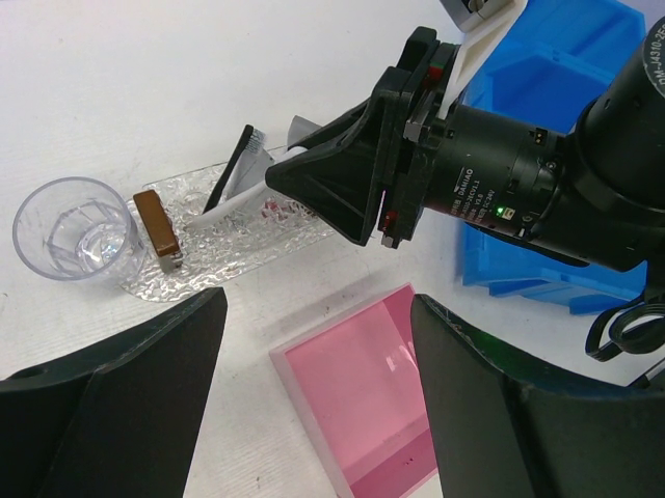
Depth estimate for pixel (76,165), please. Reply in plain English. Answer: Seen from the camera, pixel (76,165) lies at a depth of 411 mm.
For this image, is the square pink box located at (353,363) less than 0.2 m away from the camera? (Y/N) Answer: N
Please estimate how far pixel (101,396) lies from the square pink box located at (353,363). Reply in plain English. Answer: From pixel (101,396) to the square pink box located at (353,363) it is 393 mm.
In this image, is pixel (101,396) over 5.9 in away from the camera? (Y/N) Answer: N
